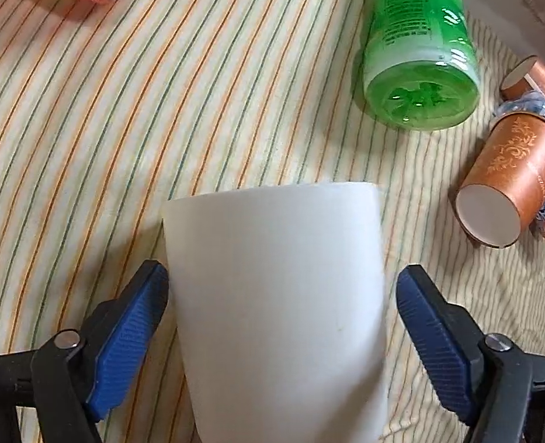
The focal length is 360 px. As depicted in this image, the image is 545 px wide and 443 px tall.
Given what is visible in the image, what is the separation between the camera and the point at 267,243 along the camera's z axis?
0.287 feet

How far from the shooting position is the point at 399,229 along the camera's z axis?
0.655 feet

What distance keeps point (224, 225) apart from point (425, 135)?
0.591 feet

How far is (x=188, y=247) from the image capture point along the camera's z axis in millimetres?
97

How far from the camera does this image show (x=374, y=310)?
100 millimetres

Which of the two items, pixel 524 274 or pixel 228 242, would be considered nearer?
pixel 228 242

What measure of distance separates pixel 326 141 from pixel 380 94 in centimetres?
3.9

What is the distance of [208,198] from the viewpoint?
9.1 centimetres

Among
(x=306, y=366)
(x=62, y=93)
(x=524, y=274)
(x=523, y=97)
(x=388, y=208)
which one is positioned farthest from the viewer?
(x=524, y=274)

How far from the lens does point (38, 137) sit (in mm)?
122

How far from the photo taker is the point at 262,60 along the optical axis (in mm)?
169

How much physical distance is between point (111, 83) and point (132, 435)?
153mm

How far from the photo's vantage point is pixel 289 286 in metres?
0.09

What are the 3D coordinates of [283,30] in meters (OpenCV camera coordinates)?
(0.005, -0.103, 0.175)

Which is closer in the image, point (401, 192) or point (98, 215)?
point (98, 215)

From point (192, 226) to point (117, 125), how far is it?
73 mm

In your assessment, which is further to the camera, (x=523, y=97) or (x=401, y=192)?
(x=523, y=97)

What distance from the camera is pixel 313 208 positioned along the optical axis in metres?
0.09

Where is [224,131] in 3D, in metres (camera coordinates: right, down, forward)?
(-0.022, -0.041, 0.158)

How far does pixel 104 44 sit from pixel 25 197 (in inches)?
2.97

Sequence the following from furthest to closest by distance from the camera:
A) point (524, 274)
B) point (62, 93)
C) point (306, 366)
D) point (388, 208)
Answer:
1. point (524, 274)
2. point (388, 208)
3. point (62, 93)
4. point (306, 366)

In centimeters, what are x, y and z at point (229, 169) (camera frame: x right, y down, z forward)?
(-1.9, -2.3, 15.7)

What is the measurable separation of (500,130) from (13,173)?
292 millimetres
